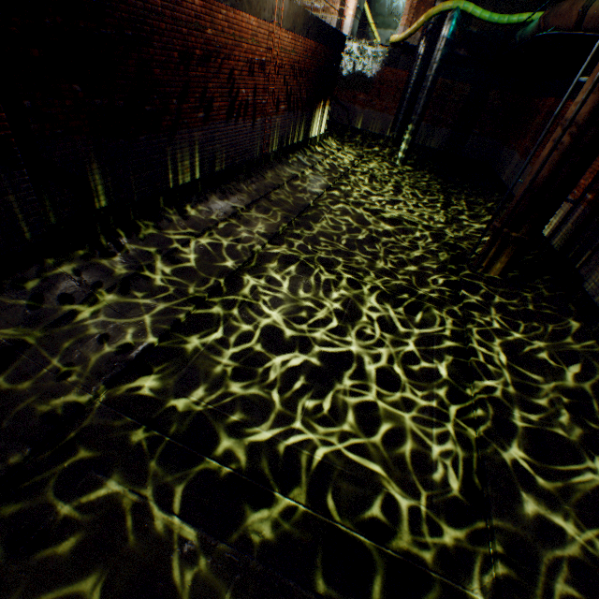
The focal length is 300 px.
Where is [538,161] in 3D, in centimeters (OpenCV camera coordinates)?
(556, -321, 696)

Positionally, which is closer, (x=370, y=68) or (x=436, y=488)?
(x=436, y=488)

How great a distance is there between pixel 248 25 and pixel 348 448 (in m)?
9.99

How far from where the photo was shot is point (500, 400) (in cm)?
491

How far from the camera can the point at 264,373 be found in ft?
16.0

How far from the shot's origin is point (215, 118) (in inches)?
307

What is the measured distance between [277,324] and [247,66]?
7.42 m

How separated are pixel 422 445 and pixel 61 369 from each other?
199 inches

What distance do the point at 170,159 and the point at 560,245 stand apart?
34.6 feet

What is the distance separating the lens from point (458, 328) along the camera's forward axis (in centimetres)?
643

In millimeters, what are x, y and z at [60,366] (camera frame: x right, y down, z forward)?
(-3166, 886, 3965)

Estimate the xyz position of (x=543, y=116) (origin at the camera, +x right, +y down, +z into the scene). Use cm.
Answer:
(1074, -806, 1319)

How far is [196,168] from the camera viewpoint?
779cm

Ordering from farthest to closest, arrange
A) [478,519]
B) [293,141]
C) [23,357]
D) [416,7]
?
1. [416,7]
2. [293,141]
3. [23,357]
4. [478,519]

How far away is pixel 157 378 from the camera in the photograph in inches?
168

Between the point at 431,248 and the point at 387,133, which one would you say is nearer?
the point at 431,248

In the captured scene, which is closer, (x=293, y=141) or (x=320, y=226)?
(x=320, y=226)

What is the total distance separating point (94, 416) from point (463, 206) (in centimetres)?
1479

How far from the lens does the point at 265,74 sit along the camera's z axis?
30.4 feet

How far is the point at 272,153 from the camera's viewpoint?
11.5 m

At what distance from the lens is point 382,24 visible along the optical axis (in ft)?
87.0

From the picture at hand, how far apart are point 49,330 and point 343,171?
1343 centimetres

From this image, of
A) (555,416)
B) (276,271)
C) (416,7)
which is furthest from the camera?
(416,7)
